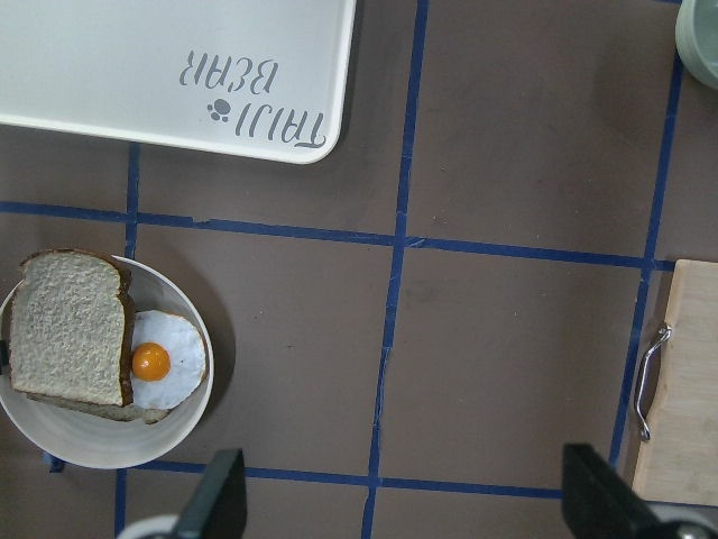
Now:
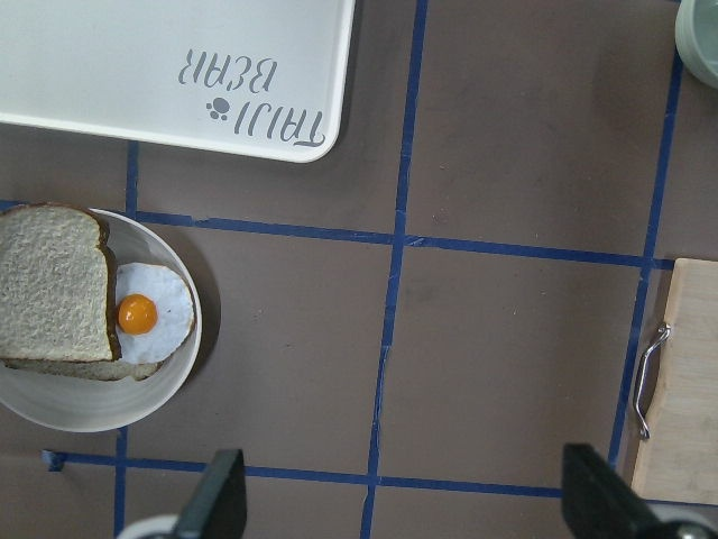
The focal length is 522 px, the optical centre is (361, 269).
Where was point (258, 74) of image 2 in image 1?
[259, 76]
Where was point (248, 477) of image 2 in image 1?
[249, 478]
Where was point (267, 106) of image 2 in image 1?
[268, 107]
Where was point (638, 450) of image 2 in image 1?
[639, 451]
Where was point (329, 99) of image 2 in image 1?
[330, 100]
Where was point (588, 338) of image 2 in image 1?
[589, 339]
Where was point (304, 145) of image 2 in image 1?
[305, 146]
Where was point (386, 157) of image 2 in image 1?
[387, 159]
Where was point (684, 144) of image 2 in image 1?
[685, 145]
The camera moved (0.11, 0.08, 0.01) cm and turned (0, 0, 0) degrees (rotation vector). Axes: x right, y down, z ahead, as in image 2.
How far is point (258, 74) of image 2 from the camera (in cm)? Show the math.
Match in image 1: (259, 76)
Lens distortion: small
Without the rotation = (259, 76) rotated by (0, 0, 0) degrees = (259, 76)
Shift in y = 76 - 74 = 2 px, too small to triangulate
Estimated depth ≈ 45.7 cm
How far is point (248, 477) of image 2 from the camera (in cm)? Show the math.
Match in image 1: (249, 478)
Lens distortion: small
Without the rotation = (249, 478) rotated by (0, 0, 0) degrees = (249, 478)
Shift in x = 249 - 248 = 1 px, too small to triangulate
Estimated depth ≈ 50.7 cm
